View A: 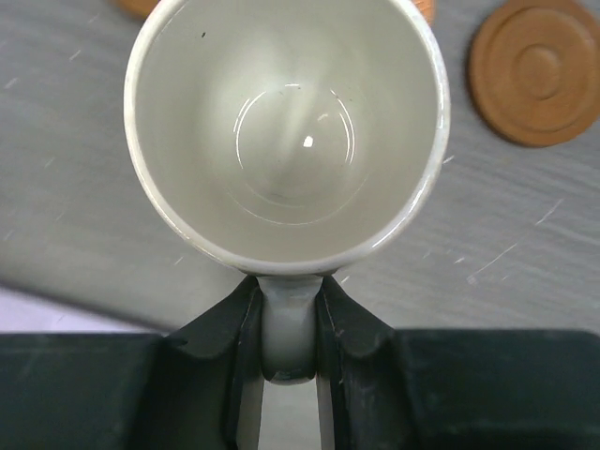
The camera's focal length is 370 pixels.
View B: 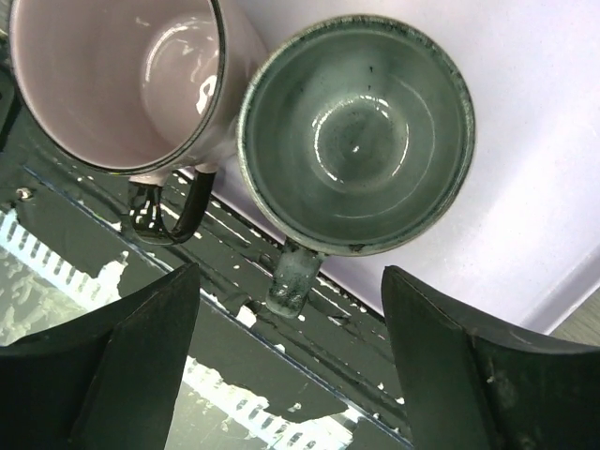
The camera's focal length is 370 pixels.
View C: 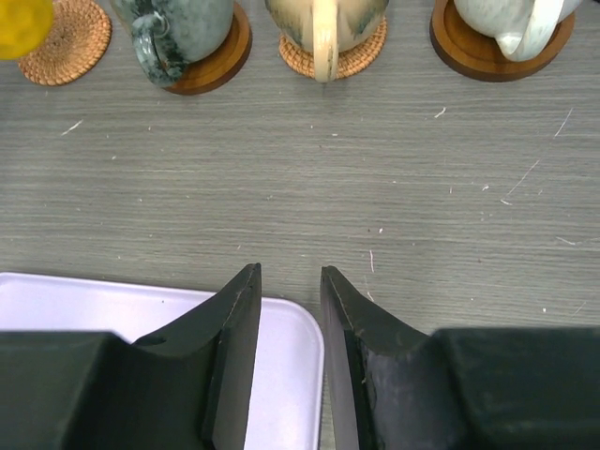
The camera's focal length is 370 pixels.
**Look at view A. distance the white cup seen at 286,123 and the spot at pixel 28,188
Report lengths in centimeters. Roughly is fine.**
Around 19 cm

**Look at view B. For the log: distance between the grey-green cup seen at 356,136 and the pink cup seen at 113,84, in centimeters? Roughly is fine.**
Around 13 cm

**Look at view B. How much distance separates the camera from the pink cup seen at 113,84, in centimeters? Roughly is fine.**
Around 19 cm

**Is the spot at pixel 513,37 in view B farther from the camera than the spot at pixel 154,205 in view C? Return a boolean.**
False

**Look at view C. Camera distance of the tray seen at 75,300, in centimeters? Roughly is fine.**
Around 31 cm

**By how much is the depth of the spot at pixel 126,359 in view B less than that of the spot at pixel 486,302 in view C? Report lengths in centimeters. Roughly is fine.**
17 cm

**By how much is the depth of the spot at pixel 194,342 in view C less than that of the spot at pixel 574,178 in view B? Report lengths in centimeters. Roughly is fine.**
12 cm

